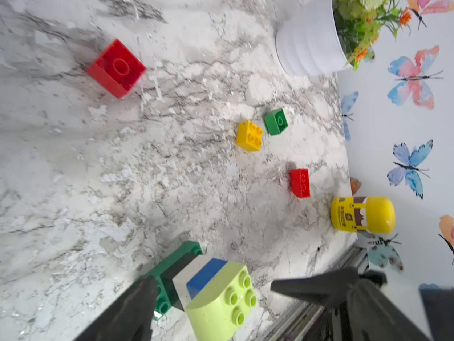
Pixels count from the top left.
Need depth of the small green brick at pixel (275,119) from the camera. No need to be exact.

0.38 m

From the wrist camera, does the small green brick at pixel (275,119) show up left or right of the gripper?

right

What advance is still needed to bring the fingertips level with the yellow brick at pixel (248,140)? No need to be exact.

0.24 m

Does the hand's line of travel pass the yellow brick at pixel (248,140) at a distance of 0.02 m or less?

no

